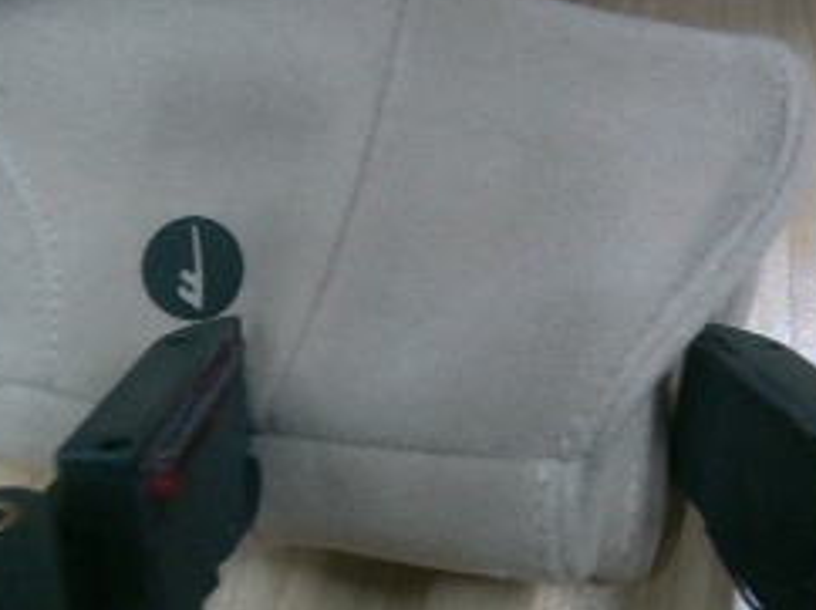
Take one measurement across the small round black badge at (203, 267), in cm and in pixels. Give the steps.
Actual size ≈ 1.4 cm
Opposite edges: (143, 267), (241, 267)
Size in the image = 241 − 143 = 98 px
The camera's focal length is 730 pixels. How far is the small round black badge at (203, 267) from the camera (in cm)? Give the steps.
Depth = focal length × actual size / size in the image = 730 × 1.4 / 98 = 10.4 cm
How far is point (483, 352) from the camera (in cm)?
8.9
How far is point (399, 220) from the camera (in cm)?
9.7
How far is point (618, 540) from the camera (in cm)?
8.8
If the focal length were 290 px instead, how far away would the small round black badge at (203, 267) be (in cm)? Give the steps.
Depth = focal length × actual size / size in the image = 290 × 1.4 / 98 = 4.1 cm
